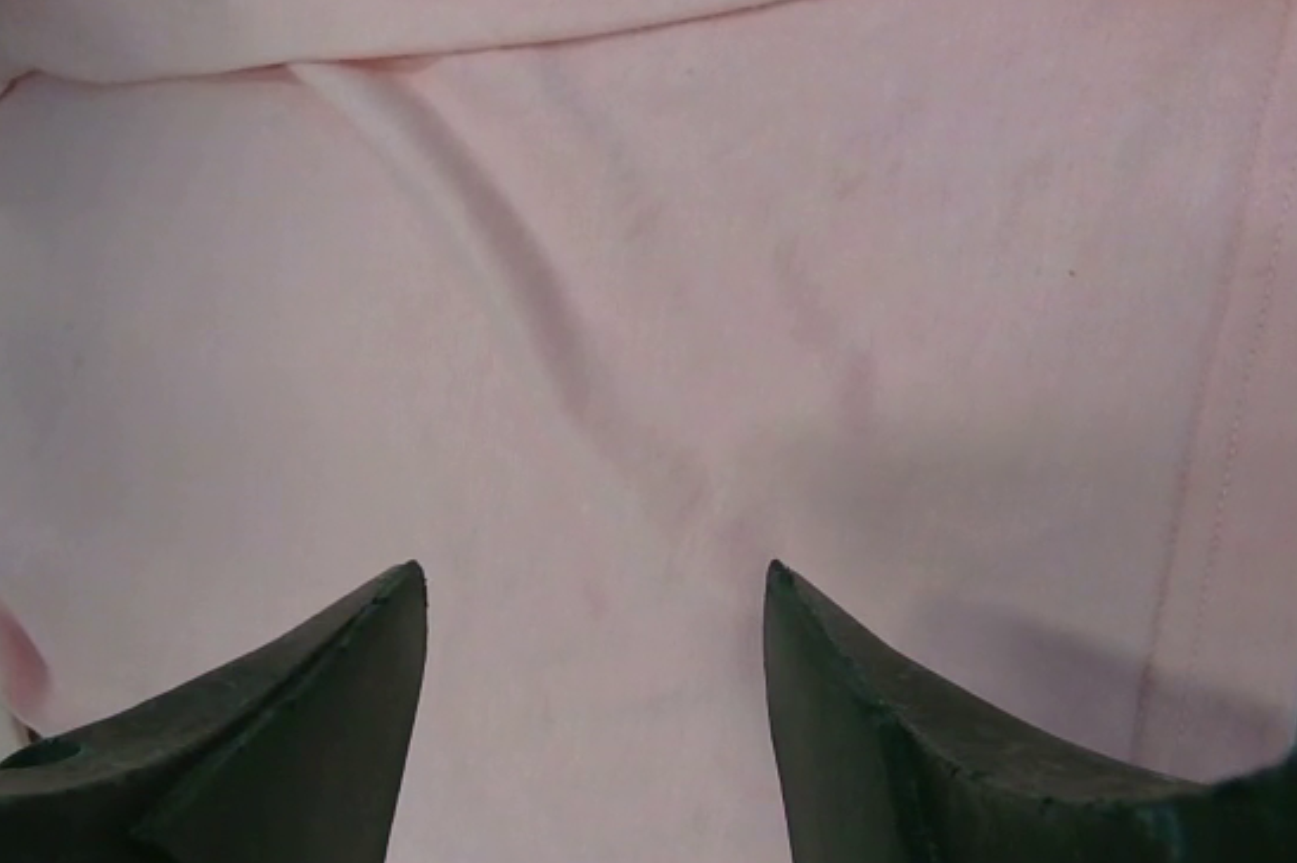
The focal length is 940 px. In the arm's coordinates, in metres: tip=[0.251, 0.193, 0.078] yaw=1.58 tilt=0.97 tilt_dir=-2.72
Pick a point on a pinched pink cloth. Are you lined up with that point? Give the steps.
Pinched pink cloth: pixel (591, 261)
Where the gripper would land if lowered vertically: (758, 554)
Offset right in the picture ≈ -0.042 m
Offset up in the picture ≈ 0.068 m
Picture right, in the arm's axes = (cos(yaw), sin(yaw)) = (cos(1.58), sin(1.58)) = (-0.009, 1.000)
Picture up, in the arm's axes = (-sin(yaw), cos(yaw)) = (-1.000, -0.009)
Move = offset right · picture right + offset up · picture up = -0.042 · (-0.009, 1.000) + 0.068 · (-1.000, -0.009) = (-0.068, -0.043) m
Target = tip + move = (0.251, 0.193) + (-0.068, -0.043) = (0.183, 0.150) m
Length of the move = √((-0.068)² + (-0.043)²) = 0.080 m
Lined up (within 0.02 m)? 0.080 ≥ 0.02, so no
